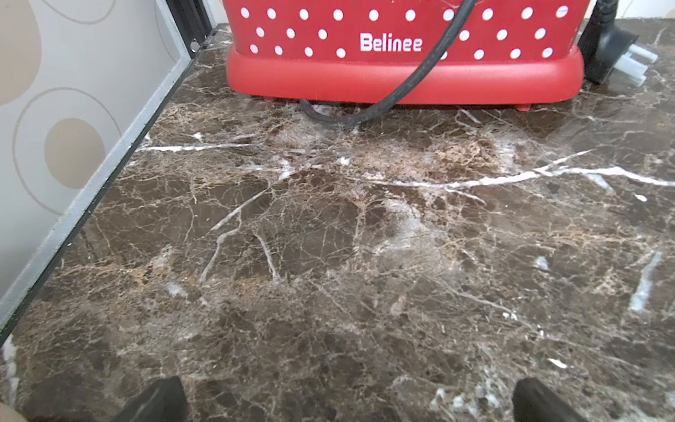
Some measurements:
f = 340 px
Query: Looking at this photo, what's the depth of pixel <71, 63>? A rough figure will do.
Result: ~29 centimeters
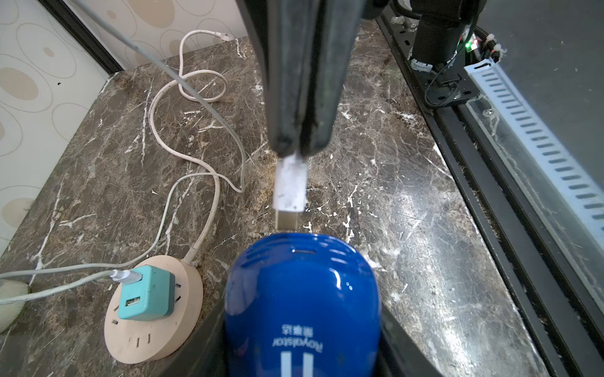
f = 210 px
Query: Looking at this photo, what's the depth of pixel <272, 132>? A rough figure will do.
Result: ~6 centimeters
